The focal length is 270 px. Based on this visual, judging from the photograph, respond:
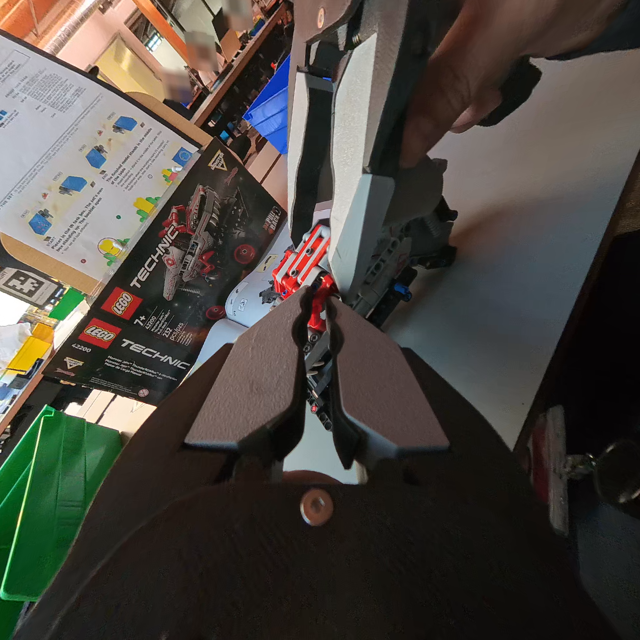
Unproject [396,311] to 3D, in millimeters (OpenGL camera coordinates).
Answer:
(62, 7, -218)

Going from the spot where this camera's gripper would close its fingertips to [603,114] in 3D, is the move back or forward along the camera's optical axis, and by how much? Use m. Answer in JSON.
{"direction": "forward", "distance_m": 0.037}

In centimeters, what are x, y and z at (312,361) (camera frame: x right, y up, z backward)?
(-0.4, -2.5, -16.3)

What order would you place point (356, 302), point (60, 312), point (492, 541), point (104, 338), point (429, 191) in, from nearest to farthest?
1. point (492, 541)
2. point (429, 191)
3. point (356, 302)
4. point (104, 338)
5. point (60, 312)

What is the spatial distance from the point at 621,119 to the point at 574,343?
0.540ft

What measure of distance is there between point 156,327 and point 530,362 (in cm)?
38.1

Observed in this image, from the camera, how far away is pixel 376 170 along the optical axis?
10.1 centimetres

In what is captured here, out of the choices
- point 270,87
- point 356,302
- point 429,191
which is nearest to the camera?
point 429,191

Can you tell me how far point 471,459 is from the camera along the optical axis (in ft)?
0.201

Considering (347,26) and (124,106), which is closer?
(347,26)

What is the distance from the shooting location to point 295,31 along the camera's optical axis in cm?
14.0

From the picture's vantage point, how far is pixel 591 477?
0.397 feet

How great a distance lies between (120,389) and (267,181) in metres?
0.487

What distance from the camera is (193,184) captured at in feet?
1.118

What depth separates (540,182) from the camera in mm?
195

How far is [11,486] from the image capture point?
0.374 meters

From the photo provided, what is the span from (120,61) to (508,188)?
7.656 meters

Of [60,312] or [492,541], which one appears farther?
[60,312]

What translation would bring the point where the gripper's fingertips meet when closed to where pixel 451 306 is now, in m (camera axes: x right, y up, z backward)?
(0.094, -0.006, -0.039)

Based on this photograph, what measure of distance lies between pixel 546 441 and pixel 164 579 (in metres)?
0.167

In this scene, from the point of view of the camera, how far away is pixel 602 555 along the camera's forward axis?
11.0 cm

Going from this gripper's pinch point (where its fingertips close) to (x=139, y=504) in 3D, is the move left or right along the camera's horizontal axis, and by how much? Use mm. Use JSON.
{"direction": "left", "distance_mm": 36}

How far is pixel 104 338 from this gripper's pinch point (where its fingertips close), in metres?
0.303

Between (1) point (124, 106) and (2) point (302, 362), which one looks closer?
(2) point (302, 362)

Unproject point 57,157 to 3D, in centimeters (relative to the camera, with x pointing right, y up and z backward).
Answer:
(-40.6, 25.1, -41.5)

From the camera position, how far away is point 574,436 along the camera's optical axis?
0.128m

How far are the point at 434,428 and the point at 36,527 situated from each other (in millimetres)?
342
